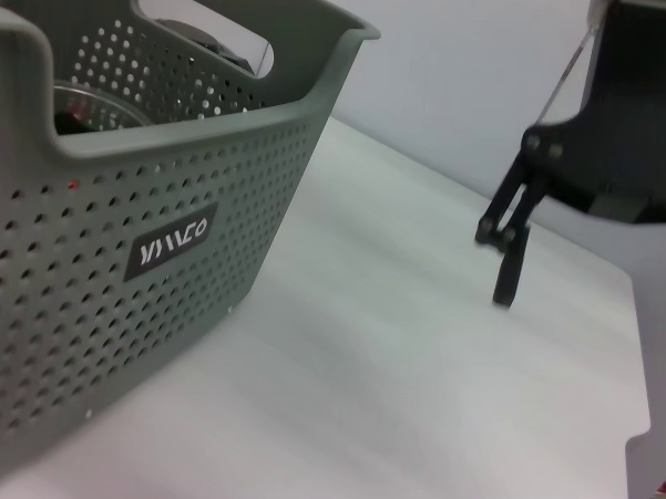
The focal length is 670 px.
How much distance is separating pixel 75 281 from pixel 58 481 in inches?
3.91

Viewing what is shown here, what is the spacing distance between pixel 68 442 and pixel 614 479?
342 millimetres

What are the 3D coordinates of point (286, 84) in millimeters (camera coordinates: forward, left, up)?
(428, 29, 105)

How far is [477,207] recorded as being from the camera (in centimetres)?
83.0

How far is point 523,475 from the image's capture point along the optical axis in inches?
16.20

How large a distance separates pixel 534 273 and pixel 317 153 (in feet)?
0.889

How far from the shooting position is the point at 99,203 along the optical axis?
222 mm

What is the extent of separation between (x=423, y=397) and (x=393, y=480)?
0.086m

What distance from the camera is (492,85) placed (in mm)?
831

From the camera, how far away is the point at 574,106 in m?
0.801

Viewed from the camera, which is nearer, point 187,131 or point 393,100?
point 187,131

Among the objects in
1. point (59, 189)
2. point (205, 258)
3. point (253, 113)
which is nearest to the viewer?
point (59, 189)

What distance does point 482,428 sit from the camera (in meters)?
0.436

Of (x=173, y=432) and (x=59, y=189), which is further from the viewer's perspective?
(x=173, y=432)

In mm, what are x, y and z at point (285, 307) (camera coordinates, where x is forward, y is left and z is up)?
(462, 33, -40)

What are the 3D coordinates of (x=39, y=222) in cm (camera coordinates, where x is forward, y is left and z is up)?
(20.2, 8.8, 0.8)

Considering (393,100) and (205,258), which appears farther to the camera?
(393,100)

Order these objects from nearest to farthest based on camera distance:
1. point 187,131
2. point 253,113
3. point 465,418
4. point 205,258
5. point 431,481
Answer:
point 187,131
point 253,113
point 205,258
point 431,481
point 465,418

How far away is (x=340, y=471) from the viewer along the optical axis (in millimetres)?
350

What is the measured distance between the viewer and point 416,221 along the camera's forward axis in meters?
0.706

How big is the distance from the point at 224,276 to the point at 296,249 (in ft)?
0.602

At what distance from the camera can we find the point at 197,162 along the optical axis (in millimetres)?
263

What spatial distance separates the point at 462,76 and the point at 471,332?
16.27 inches
